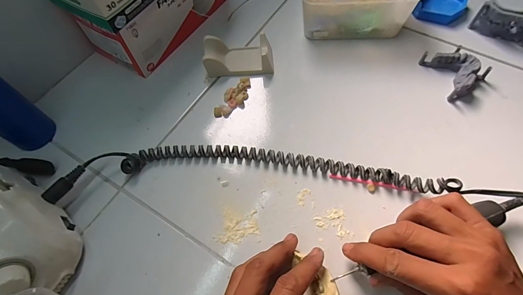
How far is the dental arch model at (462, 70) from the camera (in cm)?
38.5
